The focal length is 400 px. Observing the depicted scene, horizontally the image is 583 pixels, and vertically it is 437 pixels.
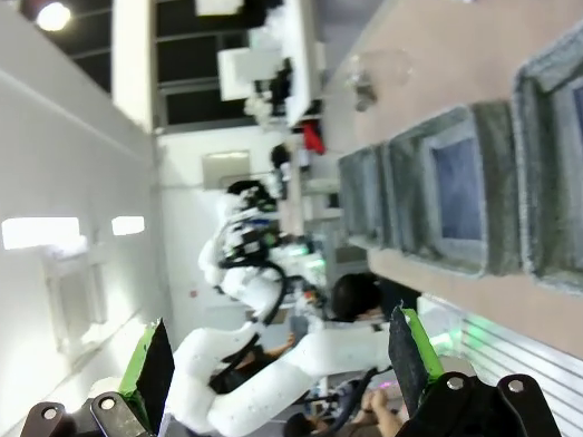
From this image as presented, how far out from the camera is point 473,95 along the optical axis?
55.5 cm

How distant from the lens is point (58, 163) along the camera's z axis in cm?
290.3

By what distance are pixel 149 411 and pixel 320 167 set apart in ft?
17.47

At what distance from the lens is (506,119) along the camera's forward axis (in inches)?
17.76

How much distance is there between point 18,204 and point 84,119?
1.55m

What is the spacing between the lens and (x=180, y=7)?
6.06 metres

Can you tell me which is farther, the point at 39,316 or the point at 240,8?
the point at 240,8

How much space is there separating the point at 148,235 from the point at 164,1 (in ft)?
12.97

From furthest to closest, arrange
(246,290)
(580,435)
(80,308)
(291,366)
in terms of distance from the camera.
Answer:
(80,308), (246,290), (291,366), (580,435)

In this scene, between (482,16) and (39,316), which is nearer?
(482,16)

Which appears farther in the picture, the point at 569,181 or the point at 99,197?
the point at 99,197

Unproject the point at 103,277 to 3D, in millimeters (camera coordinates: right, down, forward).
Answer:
(-1759, 552, 3535)

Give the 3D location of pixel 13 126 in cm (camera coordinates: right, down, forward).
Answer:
(-183.0, -61.8, 222.9)

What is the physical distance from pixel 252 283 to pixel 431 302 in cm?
49.6

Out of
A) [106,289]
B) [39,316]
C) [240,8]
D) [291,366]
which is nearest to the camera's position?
[291,366]

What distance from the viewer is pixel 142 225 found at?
500.2 cm

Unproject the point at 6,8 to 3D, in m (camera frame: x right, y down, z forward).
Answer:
(-1.927, -1.458, 2.038)

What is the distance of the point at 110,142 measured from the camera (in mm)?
4207

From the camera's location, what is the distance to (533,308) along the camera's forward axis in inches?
18.15

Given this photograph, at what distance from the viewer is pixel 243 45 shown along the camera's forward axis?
634.0 centimetres

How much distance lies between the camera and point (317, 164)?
5.43m

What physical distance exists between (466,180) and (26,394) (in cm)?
252.0

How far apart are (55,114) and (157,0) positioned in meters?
4.18
